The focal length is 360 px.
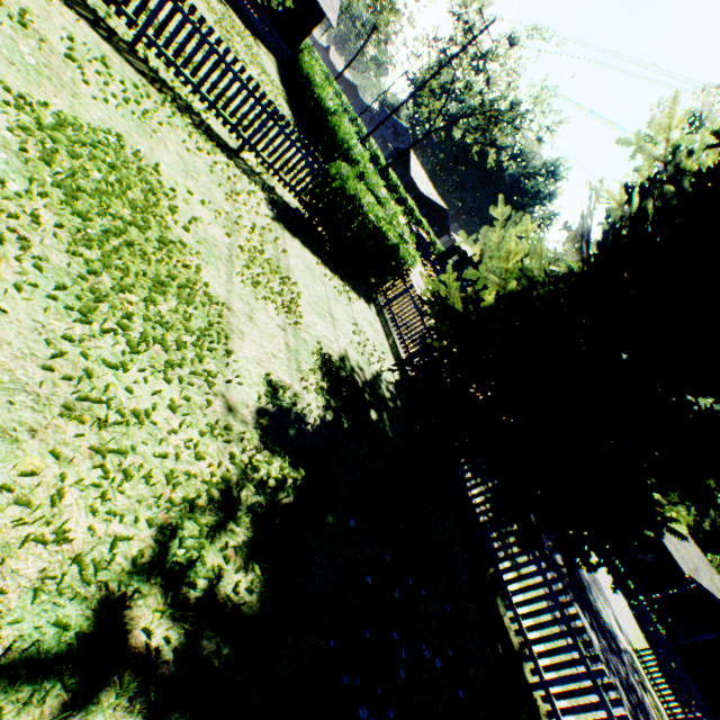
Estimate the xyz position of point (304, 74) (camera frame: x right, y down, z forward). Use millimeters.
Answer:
(-3725, -19074, 24078)

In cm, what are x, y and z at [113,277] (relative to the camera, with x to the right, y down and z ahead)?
(-245, -82, 357)

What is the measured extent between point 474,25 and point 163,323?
165 ft

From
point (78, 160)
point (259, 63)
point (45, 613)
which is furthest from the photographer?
point (259, 63)

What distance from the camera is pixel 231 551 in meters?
3.08

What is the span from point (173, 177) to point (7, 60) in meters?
1.97

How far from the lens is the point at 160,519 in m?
2.75

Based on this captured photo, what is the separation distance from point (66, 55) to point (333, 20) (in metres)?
28.8

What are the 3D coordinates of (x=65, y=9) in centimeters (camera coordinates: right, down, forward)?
(-461, -549, 564)

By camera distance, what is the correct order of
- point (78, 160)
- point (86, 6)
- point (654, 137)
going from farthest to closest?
point (654, 137)
point (86, 6)
point (78, 160)

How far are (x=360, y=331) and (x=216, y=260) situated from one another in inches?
170

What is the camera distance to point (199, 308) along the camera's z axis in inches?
172

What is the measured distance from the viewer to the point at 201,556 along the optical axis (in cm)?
285

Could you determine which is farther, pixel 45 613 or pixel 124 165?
pixel 124 165

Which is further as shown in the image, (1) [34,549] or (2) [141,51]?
(2) [141,51]

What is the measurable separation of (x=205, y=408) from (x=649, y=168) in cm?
834

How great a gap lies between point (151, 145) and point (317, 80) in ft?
72.9

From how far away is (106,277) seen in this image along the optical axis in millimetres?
3543

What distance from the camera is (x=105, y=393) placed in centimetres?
288

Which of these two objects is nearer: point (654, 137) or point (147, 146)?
point (147, 146)

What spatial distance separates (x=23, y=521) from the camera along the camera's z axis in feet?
6.81

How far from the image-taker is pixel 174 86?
25.1 feet

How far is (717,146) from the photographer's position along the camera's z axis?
5.60 meters
